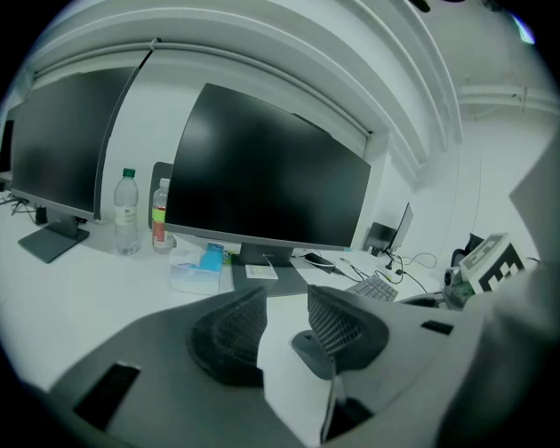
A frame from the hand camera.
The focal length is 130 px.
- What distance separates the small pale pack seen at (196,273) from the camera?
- Maybe 23.0 cm.
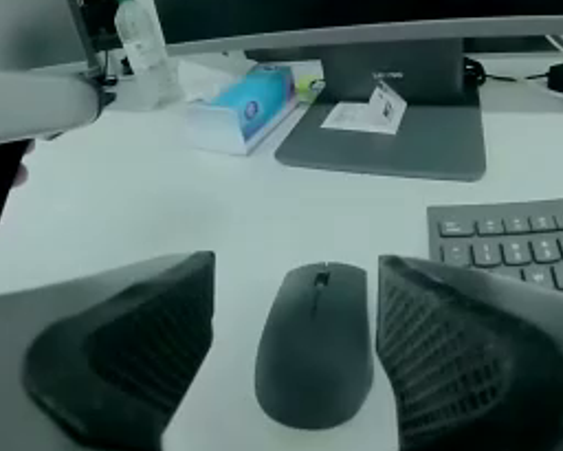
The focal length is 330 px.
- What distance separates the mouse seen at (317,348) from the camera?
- Maybe 17.8 cm.
